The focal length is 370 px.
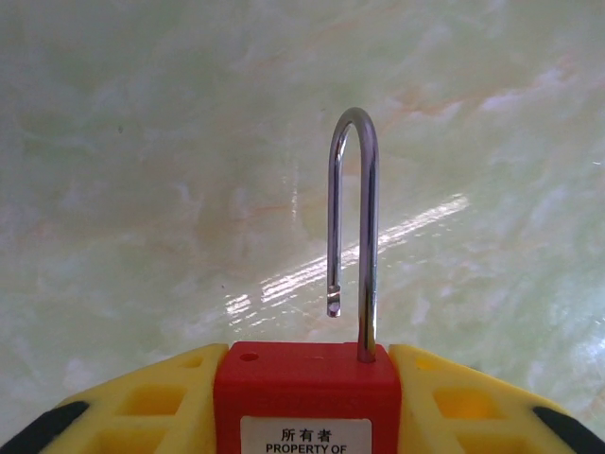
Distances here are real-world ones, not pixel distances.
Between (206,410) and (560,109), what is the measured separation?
169mm

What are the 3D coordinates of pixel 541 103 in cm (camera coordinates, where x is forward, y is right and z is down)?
(14.7, 9.6, -4.9)

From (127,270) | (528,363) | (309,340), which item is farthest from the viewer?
(528,363)

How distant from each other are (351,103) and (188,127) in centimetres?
5.7

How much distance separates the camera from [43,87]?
0.11 metres

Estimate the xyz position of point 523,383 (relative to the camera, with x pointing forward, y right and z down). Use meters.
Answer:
(0.196, 0.118, 0.084)

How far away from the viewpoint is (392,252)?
0.15 metres

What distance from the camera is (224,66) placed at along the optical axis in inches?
4.74

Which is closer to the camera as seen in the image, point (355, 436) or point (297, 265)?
point (355, 436)

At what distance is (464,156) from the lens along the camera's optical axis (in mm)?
148

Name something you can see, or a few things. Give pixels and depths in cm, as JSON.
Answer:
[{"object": "shackle", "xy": [369, 227], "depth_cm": 8.5}, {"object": "red padlock", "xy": [304, 392], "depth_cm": 7.3}]

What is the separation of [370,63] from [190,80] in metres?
0.06

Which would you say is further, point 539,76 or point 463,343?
point 463,343

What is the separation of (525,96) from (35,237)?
18.8cm

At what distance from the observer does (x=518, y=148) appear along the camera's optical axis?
152 millimetres

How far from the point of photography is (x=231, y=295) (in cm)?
14.6

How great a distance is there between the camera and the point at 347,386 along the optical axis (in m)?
0.07

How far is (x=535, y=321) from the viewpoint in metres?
0.18
